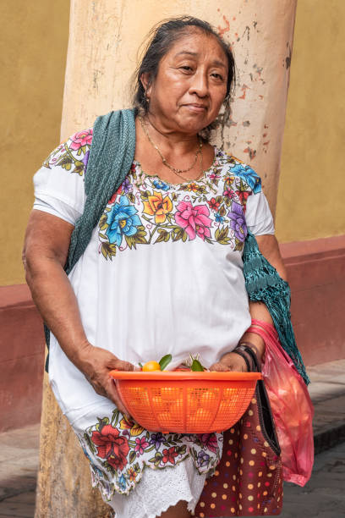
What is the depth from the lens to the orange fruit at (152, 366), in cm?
417.2
